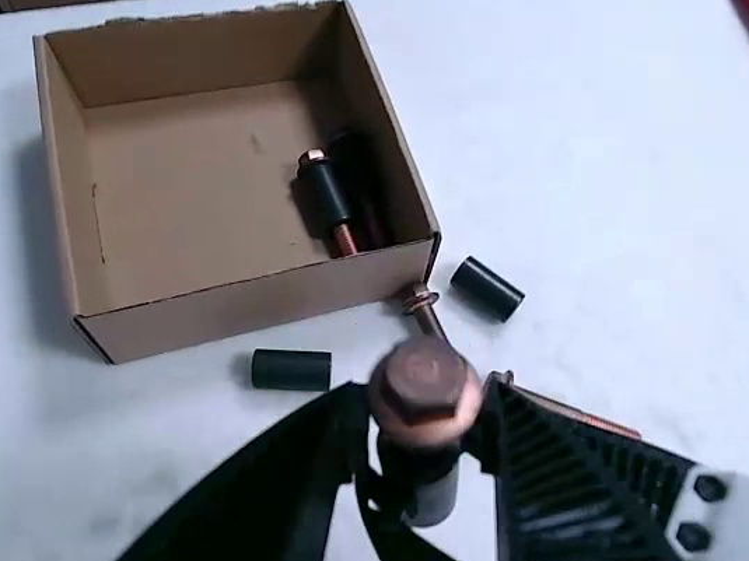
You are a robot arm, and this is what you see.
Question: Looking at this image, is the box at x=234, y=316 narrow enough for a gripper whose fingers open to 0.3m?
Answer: Yes

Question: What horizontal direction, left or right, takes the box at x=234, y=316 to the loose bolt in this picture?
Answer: Right

